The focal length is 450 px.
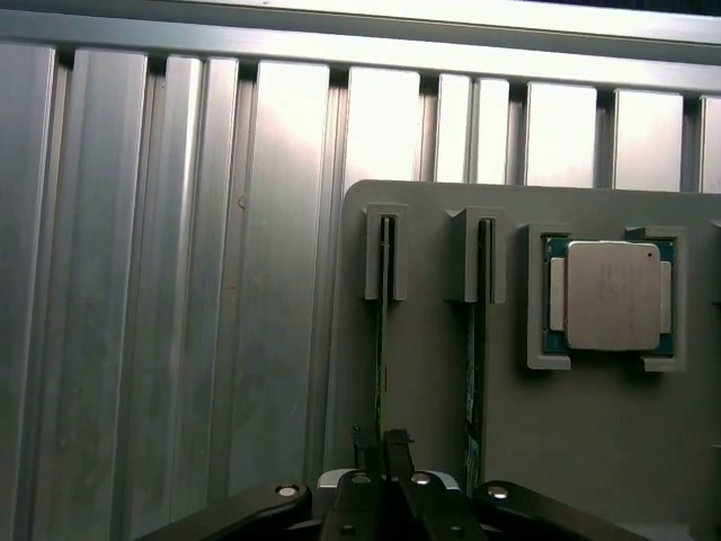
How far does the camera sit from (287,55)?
0.193 meters

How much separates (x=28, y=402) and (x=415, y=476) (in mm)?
170

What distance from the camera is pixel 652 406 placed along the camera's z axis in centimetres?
18.1

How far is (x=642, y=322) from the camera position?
0.168 metres

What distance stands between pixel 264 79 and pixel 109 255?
0.101 metres

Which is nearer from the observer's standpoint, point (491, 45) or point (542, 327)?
point (542, 327)

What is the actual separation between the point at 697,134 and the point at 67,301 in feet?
0.942

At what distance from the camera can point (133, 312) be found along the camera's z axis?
0.618 ft

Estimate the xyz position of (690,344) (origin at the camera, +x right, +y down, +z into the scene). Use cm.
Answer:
(13.8, 2.9, 18.3)

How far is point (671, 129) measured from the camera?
0.195 meters

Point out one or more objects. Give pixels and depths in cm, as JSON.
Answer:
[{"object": "ribbed metal table", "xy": [169, 338], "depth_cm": 18.8}, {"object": "grey holder tray", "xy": [433, 393], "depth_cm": 17.9}, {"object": "small grey bracket", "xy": [401, 255], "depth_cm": 16.2}, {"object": "ram", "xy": [384, 303], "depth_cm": 16.2}]

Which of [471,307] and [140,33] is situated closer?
[471,307]

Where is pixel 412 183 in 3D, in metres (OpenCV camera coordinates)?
(0.022, -0.038, 0.184)

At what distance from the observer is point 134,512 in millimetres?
184

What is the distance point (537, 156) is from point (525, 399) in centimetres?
10.4

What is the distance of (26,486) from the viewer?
0.603 feet

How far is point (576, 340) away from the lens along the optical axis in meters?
0.167
